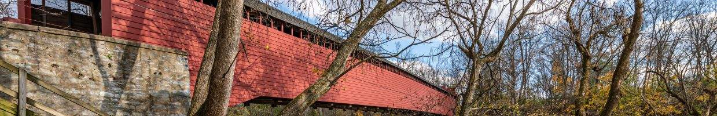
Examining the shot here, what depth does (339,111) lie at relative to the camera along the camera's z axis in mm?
29375

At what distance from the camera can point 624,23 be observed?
5.57 metres

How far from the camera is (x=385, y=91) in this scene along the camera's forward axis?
45.1 feet

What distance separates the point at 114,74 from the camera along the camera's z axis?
5.60 meters

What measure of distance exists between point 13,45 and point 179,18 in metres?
2.30

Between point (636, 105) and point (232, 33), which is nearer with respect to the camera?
point (232, 33)

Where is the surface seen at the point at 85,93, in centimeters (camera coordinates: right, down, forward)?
(-358, 46, 527)

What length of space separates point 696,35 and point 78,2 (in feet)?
49.7

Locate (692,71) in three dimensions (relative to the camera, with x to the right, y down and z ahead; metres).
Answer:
(9.29, 0.36, 11.15)

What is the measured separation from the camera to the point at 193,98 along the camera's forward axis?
14.2 feet

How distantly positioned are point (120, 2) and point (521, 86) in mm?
14851

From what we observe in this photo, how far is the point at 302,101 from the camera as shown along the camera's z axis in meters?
4.54

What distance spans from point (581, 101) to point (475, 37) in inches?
93.1

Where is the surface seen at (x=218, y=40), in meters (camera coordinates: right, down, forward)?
(-1.47, -0.18, 4.21)

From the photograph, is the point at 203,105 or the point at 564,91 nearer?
the point at 203,105

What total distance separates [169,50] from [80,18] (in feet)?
13.7

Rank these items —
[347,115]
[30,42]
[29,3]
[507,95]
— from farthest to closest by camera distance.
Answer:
[347,115]
[507,95]
[29,3]
[30,42]

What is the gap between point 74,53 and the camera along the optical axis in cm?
527

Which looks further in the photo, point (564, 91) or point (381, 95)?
point (381, 95)

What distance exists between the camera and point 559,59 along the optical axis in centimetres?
1487

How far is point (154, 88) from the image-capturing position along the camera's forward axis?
5.92 meters

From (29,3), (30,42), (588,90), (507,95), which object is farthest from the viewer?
(588,90)

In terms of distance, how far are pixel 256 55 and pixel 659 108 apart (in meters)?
12.5
